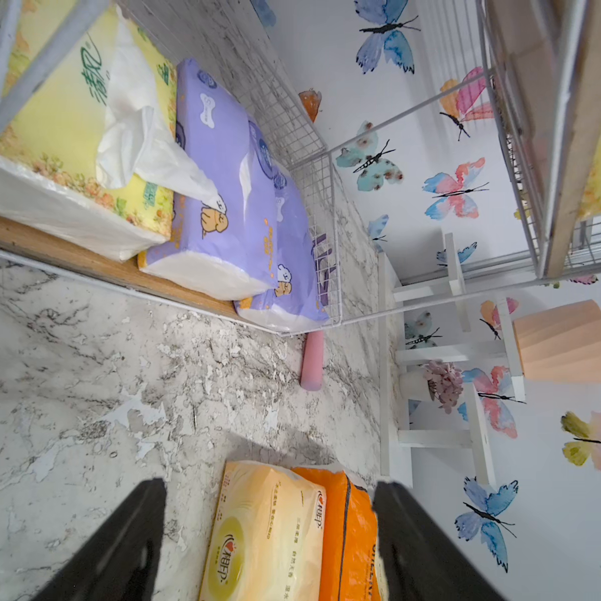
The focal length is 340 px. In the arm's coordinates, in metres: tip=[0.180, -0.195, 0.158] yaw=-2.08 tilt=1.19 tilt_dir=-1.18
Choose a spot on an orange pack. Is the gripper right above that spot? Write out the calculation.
Orange pack: pixel (350, 581)
Spot straight below the gripper: (22, 471)
Offset right in the picture ≈ 0.244 m
Offset up in the picture ≈ -0.095 m
Picture right, in the arm's axes = (cos(yaw), sin(yaw)) = (cos(-2.08), sin(-2.08)) = (-0.487, -0.873)
Picture up, in the arm's axes = (-sin(yaw), cos(yaw)) = (0.873, -0.487)
Move = offset right × picture right + offset up × picture up = 0.244 × (-0.487, -0.873) + (-0.095) × (0.873, -0.487) = (-0.202, -0.167) m
Target = tip + move = (0.180, -0.195) + (-0.202, -0.167) = (-0.022, -0.362) m
Length of the move = √((-0.202)² + (-0.167)²) = 0.262 m
Lined up (within 0.02 m)? 0.262 ≥ 0.02, so no
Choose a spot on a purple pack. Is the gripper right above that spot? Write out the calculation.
Purple pack: pixel (216, 257)
Spot straight below the gripper: (22, 471)
Offset right in the picture ≈ 0.054 m
Offset up in the picture ≈ 0.116 m
Picture right, in the arm's axes = (cos(yaw), sin(yaw)) = (cos(-2.08), sin(-2.08)) = (-0.487, -0.873)
Picture up, in the arm's axes = (-sin(yaw), cos(yaw)) = (0.873, -0.487)
Move = offset right × picture right + offset up × picture up = 0.054 × (-0.487, -0.873) + 0.116 × (0.873, -0.487) = (0.075, -0.104) m
Target = tip + move = (0.180, -0.195) + (0.075, -0.104) = (0.255, -0.299) m
Length of the move = √(0.075² + (-0.104)²) = 0.128 m
Lined up (within 0.02 m)? 0.128 ≥ 0.02, so no
